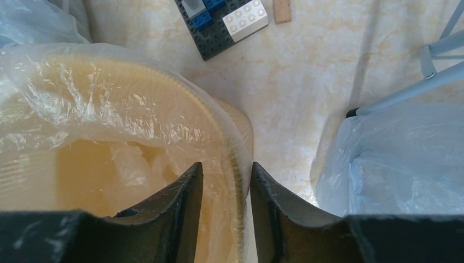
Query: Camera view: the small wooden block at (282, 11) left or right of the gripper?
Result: right
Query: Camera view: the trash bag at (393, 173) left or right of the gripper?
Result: right
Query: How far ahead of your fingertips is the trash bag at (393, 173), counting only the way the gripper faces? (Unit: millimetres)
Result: 67 mm
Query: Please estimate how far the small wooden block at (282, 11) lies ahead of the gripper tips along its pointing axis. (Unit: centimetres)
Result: 32.3 cm
